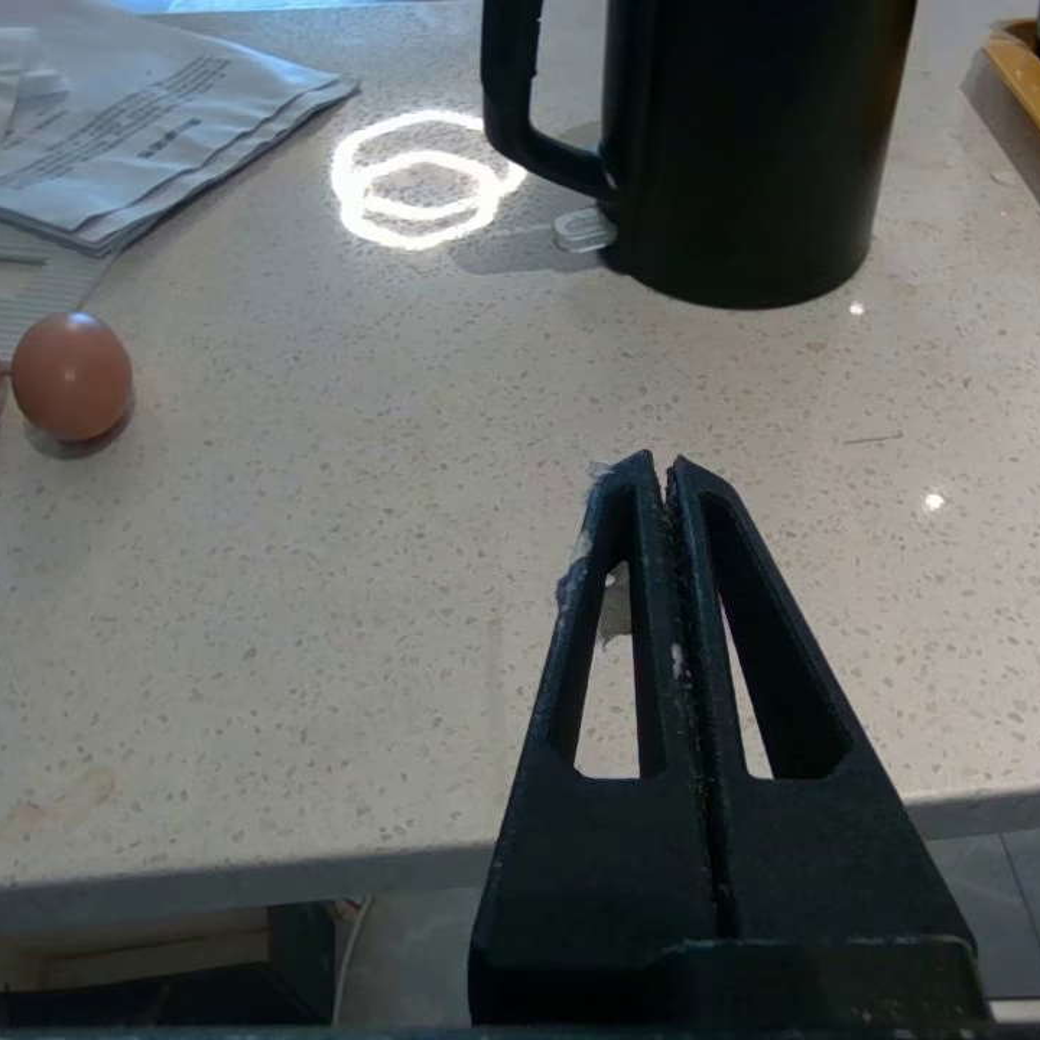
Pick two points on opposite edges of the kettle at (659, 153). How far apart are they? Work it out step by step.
Physical span: about 16.9 cm
Edge pixels: (501, 153), (884, 153)
Span in pixels = 884 - 501 = 383 px
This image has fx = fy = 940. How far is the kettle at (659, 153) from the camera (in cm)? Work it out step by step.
Depth = focal length * physical span / span in pixels = 940 * 16.9 / 383 = 41.5 cm
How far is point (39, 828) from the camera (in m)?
0.29
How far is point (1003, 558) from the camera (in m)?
0.35
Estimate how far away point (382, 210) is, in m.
0.50
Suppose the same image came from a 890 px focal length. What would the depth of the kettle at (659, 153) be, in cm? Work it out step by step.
Depth = focal length * physical span / span in pixels = 890 * 16.9 / 383 = 39.3 cm
